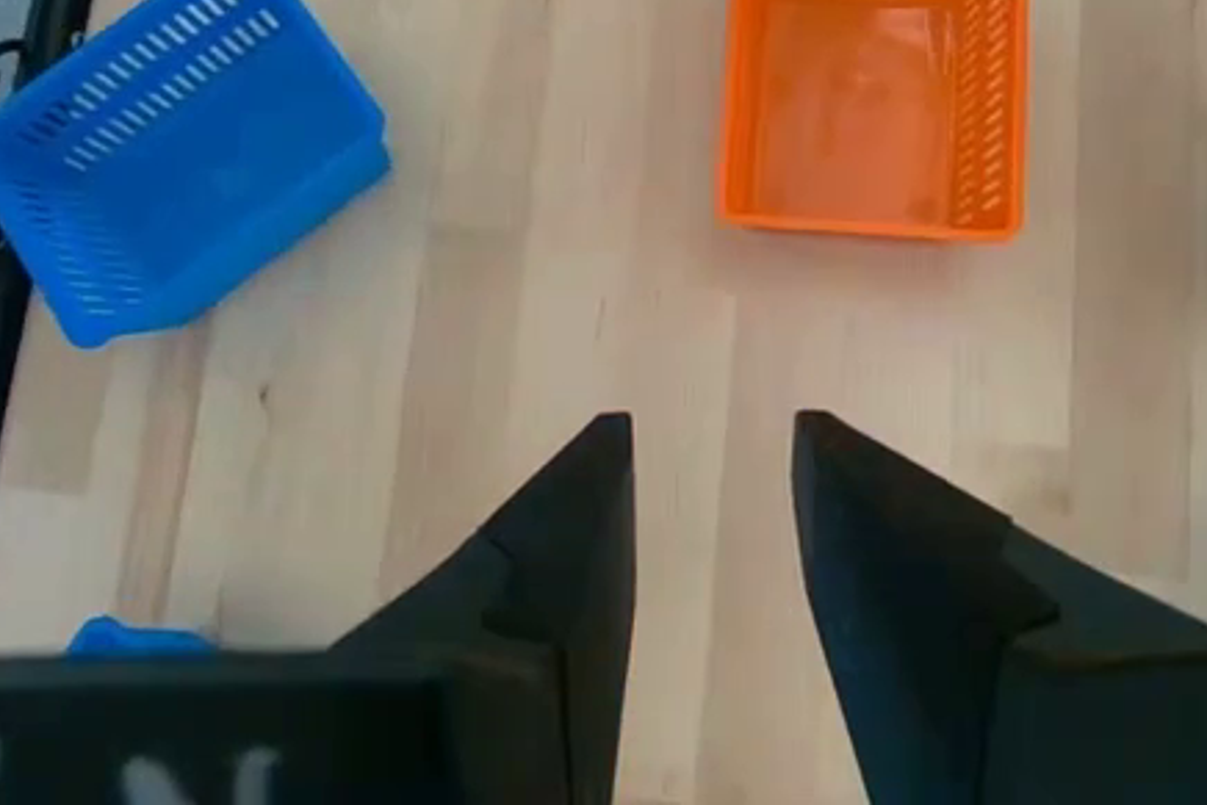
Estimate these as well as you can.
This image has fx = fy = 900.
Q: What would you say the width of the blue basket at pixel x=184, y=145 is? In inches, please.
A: about 6.0 inches
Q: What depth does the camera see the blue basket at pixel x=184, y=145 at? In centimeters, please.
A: about 42.3 centimeters
